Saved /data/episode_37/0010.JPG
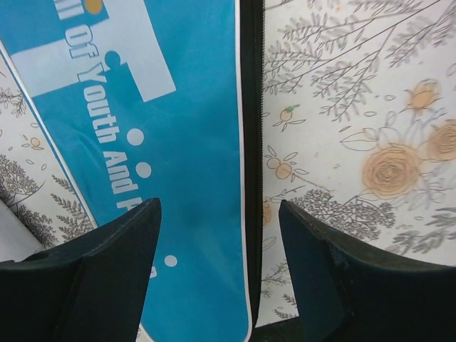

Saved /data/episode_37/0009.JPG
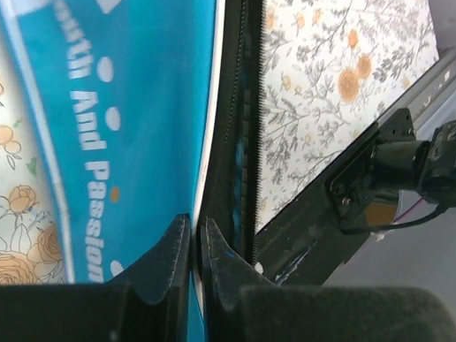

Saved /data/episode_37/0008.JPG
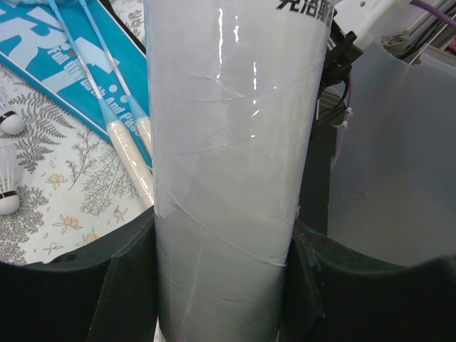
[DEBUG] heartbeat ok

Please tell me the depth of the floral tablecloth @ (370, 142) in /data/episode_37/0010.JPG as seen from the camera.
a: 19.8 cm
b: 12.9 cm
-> a
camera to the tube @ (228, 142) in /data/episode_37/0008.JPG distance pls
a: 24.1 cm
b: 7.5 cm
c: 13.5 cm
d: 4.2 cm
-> b
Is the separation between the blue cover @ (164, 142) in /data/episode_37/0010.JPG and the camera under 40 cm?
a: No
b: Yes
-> b
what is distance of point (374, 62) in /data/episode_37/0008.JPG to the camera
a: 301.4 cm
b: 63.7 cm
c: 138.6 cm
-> b
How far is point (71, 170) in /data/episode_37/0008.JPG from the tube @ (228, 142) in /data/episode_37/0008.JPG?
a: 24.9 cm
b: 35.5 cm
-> b
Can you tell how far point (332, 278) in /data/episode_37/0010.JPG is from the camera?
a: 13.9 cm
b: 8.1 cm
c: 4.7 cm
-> b
